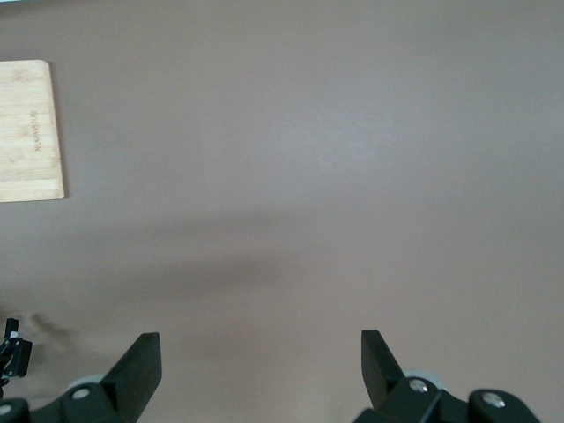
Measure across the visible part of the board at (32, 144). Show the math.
Actual size ≈ 24.1 cm
Edges: (32, 60), (32, 199)
Size in the image = 199 - 60 = 139 px
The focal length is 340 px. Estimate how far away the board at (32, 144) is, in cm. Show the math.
Depth = focal length × actual size / size in the image = 340 × 24.1 / 139 = 58.9 cm
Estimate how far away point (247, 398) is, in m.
0.66
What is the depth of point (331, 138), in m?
0.60
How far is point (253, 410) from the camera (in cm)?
66.4
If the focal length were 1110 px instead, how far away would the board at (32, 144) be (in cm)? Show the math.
Depth = focal length × actual size / size in the image = 1110 × 24.1 / 139 = 192.5 cm
